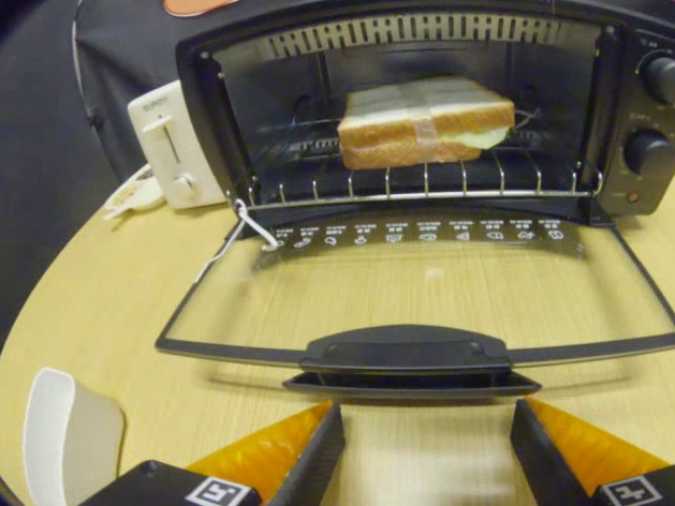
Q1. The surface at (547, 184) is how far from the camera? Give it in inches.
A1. It's 7.9 in away.

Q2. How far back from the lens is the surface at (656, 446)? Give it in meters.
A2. That's 0.080 m.

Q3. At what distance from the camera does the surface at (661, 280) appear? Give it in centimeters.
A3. Maybe 15.1 cm.

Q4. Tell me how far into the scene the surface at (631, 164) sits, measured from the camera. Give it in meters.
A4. 0.150 m from the camera.

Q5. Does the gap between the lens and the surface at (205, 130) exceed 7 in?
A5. yes

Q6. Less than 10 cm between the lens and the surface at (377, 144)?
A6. no

